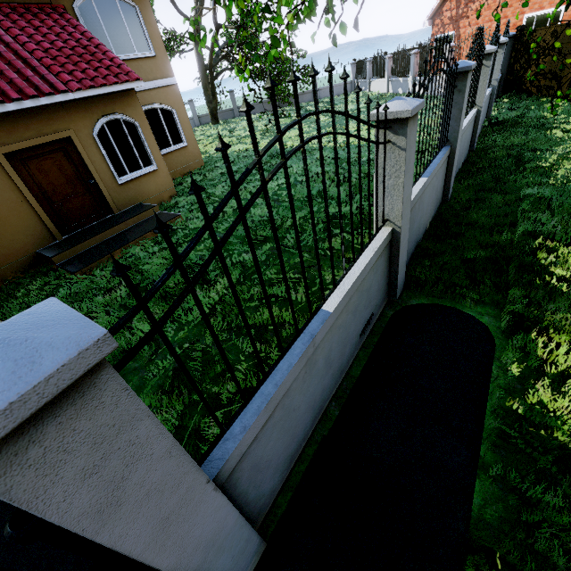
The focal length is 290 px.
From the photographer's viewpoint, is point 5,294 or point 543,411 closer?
point 543,411

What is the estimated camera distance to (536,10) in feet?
43.0

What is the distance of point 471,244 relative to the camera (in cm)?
509

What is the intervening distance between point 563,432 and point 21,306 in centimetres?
830

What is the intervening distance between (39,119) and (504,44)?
14.0 metres

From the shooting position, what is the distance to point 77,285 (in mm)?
5832

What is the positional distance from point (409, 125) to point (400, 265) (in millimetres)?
1751

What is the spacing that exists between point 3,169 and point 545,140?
14257 millimetres

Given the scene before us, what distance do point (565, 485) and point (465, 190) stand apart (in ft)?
20.7

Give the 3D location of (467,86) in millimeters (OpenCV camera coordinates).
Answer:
(3422, -3724, 5355)

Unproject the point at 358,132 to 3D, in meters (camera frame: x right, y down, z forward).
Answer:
(0.62, -1.30, 2.43)

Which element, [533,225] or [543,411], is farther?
[533,225]

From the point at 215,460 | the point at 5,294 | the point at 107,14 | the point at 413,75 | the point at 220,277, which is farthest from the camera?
the point at 413,75

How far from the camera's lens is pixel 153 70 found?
34.1ft

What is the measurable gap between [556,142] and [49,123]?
13.5m

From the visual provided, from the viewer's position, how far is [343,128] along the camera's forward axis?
14.3 meters

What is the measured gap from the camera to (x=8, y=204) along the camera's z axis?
6.57 m

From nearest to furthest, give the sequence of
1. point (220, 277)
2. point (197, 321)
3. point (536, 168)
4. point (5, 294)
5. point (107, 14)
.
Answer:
point (197, 321) → point (220, 277) → point (5, 294) → point (536, 168) → point (107, 14)

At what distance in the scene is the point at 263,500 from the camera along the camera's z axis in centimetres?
236

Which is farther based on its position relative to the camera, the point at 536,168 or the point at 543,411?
the point at 536,168

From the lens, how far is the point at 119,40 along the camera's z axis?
371 inches

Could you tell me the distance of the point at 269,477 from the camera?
2359 millimetres

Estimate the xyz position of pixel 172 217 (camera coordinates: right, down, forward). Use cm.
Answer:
(-312, -189, 790)
